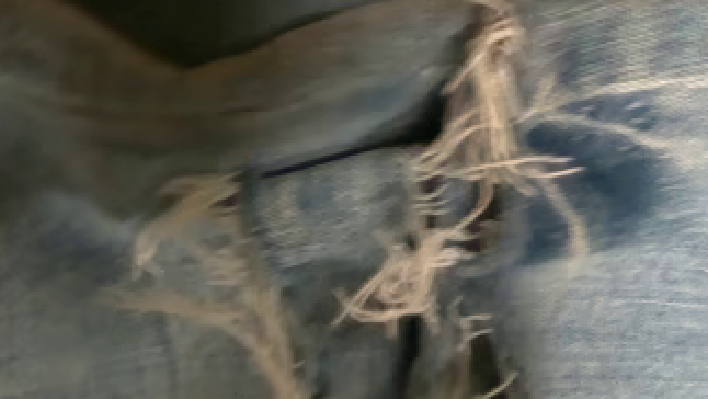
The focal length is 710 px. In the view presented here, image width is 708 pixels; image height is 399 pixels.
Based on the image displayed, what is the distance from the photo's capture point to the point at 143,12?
122mm

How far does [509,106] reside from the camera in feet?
0.41

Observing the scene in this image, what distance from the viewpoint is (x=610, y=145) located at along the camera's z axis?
132mm

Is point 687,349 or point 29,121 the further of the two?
point 687,349

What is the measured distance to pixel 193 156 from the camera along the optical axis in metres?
0.13

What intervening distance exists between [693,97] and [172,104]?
0.10 metres

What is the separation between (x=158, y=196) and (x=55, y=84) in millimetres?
24

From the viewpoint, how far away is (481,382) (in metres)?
0.14

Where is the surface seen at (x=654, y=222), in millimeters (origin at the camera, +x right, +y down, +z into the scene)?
(62, 5, 139)

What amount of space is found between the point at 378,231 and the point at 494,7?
1.77 inches

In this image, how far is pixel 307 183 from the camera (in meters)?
0.13

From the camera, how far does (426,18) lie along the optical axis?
0.404ft

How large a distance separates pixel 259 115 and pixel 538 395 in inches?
3.12

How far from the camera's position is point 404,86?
0.410 feet

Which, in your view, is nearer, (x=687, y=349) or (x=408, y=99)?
(x=408, y=99)

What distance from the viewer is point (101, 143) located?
0.410ft

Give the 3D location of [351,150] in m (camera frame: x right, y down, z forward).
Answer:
(0.000, -0.009, 0.128)

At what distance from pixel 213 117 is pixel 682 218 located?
94 millimetres

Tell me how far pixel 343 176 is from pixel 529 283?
43 millimetres

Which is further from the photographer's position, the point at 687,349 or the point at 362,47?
the point at 687,349

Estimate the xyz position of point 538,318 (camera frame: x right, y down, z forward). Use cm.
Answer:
(3.7, 2.4, 14.1)
